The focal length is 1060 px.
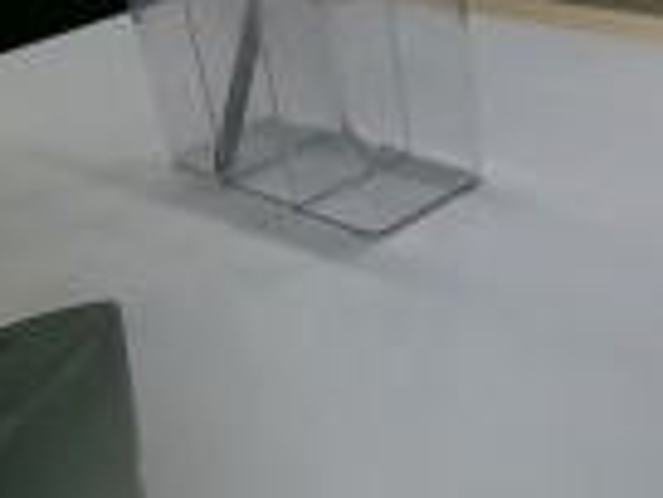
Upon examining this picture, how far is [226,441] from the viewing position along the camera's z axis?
0.942ft

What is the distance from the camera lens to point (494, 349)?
0.987ft

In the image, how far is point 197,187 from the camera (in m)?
0.436

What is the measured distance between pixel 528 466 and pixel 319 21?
0.521 ft

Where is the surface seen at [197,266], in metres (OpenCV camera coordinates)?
(-0.043, 0.006, 0.378)

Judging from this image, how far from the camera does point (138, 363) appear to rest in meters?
0.329

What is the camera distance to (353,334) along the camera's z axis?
32.1 centimetres

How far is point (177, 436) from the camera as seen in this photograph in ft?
0.965

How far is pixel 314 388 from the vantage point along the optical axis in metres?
0.302

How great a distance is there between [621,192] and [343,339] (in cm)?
12.1

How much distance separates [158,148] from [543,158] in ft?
0.555

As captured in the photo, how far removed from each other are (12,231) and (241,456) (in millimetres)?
183

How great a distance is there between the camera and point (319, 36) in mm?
343

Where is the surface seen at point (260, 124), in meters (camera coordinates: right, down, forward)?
(-0.023, -0.044, 0.390)

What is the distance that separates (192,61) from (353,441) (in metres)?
0.185

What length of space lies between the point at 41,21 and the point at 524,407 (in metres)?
0.805

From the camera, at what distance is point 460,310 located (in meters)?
0.323

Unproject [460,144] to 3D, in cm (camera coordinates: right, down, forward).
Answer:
(4.8, -3.8, 38.5)
